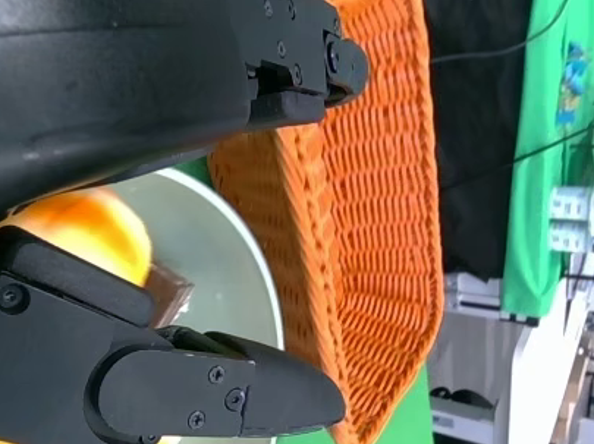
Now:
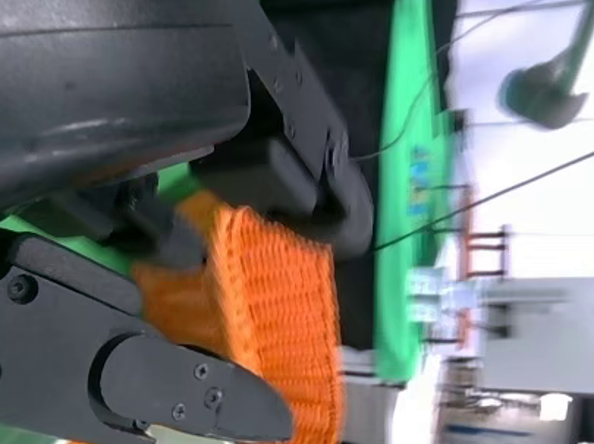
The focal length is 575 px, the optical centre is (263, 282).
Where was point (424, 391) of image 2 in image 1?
[564, 341]
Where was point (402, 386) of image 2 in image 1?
[535, 322]
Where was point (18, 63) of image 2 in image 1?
on the gripper
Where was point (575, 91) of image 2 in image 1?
out of view
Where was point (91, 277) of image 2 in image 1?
on the gripper
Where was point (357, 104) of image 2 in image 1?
out of view
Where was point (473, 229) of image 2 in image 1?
out of view
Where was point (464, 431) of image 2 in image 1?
out of view
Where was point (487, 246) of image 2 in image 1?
out of view
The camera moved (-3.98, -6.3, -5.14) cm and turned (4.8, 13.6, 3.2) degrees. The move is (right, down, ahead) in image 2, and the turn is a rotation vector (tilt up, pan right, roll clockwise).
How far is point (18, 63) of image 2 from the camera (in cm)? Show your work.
Same point in image 1: it moves with the camera, so can't triangulate
Depth by eye ≈ 6.1 cm
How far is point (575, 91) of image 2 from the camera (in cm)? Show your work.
Same point in image 1: out of view, so can't triangulate
Depth by eye ≈ 131.1 cm
